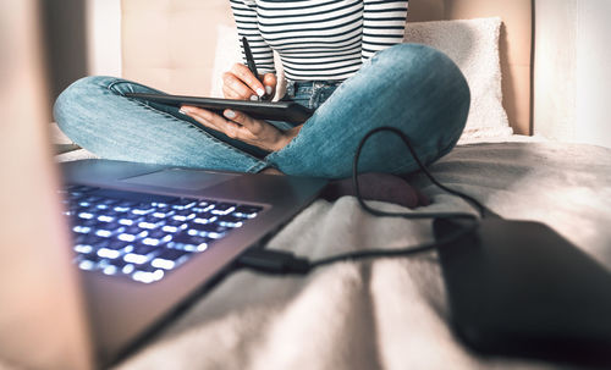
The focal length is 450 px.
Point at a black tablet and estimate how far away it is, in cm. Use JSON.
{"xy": [237, 105], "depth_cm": 66.4}
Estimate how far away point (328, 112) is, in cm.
71.1
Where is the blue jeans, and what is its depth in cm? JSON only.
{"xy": [318, 143], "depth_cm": 73.8}
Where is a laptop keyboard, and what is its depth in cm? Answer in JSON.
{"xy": [146, 230], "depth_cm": 45.7}
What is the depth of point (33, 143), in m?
0.290
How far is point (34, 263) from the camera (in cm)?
30.0
